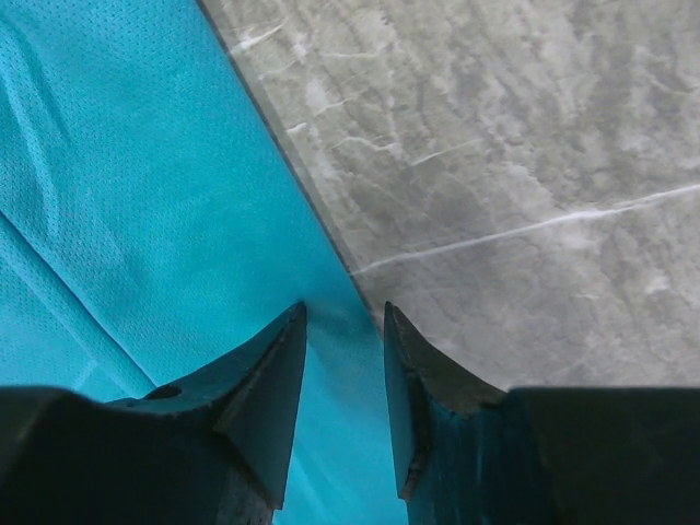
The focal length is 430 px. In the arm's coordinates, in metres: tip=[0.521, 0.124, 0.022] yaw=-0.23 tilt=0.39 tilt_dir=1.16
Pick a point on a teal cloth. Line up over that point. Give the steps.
Teal cloth: at (161, 232)
Going straight down, the gripper lands at: (342, 308)
Offset right in the image ≈ -0.056 m
Offset up in the image ≈ 0.032 m
Image right, in the arm's axes = (cos(yaw), sin(yaw)) = (cos(-0.23), sin(-0.23)) = (0.974, -0.228)
Image up, in the arm's axes = (-sin(yaw), cos(yaw)) = (0.228, 0.974)
Move = offset right · image right + offset up · image up = -0.056 · (0.974, -0.228) + 0.032 · (0.228, 0.974) = (-0.047, 0.044) m
New position = tip + move = (0.521, 0.124) + (-0.047, 0.044) = (0.474, 0.168) m
Distance to move = √((-0.047)² + 0.044²) = 0.064 m
Already lined up (within 0.02 m)? 0.064 ≥ 0.02, so no
